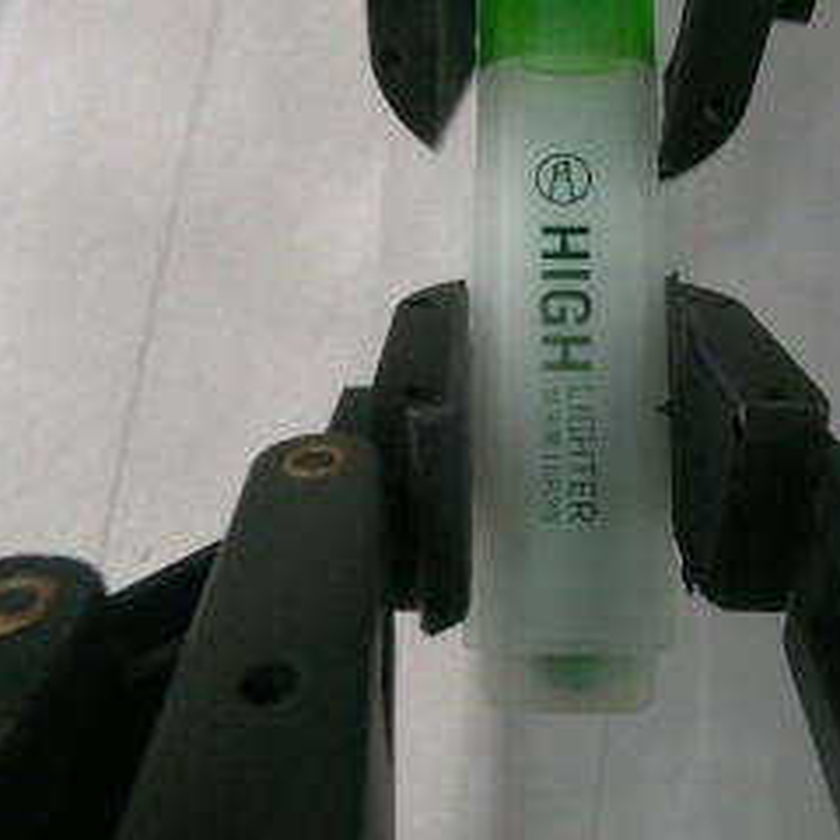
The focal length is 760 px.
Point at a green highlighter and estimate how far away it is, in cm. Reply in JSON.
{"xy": [568, 614], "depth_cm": 8.0}
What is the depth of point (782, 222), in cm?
13.8
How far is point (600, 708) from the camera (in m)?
0.08
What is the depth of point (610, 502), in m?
0.08
